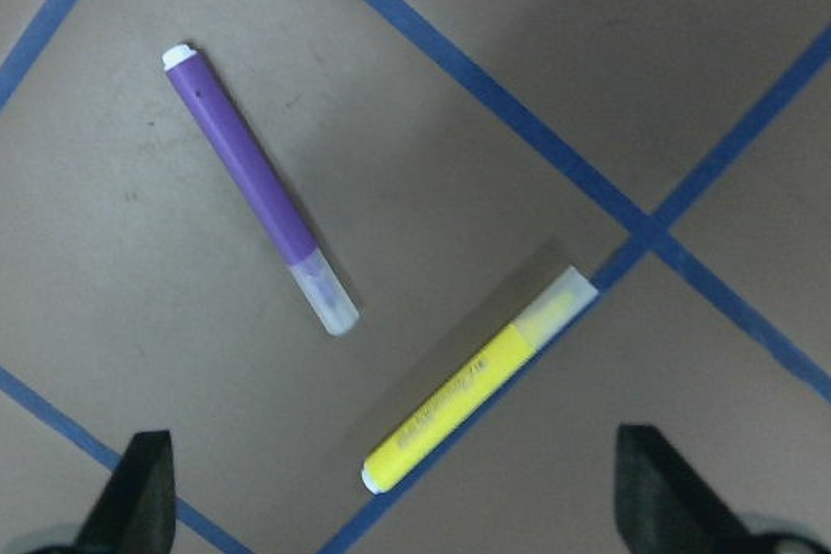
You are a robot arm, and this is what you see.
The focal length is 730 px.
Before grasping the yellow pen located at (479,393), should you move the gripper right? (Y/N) Y
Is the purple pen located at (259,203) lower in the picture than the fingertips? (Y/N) N
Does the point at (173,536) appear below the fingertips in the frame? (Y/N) Y
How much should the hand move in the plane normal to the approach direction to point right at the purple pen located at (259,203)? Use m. 0.043 m to the left, 0.033 m up
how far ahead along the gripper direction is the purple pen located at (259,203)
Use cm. 13.8 cm
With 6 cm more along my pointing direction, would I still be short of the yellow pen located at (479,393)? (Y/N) Y
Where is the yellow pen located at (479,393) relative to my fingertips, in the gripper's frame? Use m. 0.049 m to the right, 0.050 m down, 0.148 m forward
